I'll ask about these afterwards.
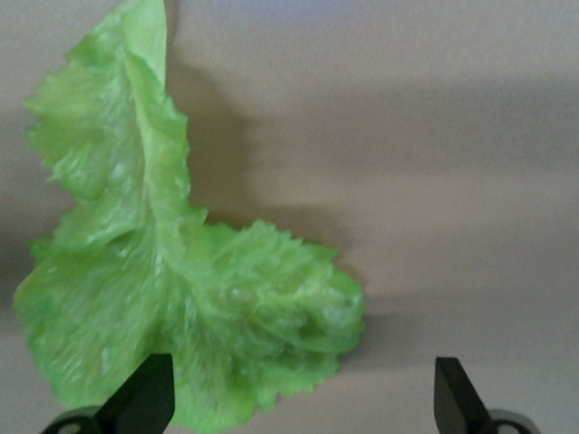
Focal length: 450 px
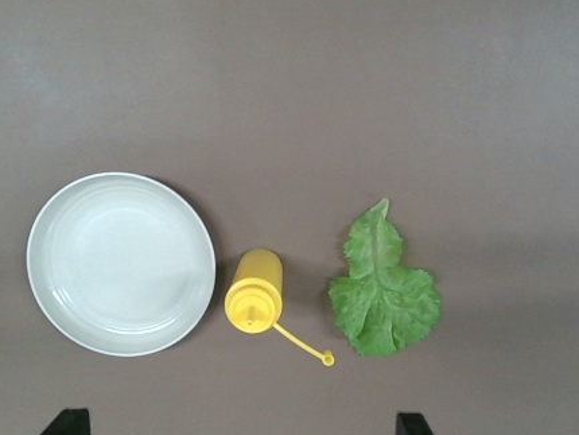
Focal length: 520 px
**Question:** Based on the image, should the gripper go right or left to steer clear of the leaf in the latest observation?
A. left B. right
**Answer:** A.

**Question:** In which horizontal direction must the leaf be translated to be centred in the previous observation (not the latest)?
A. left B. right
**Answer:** B.

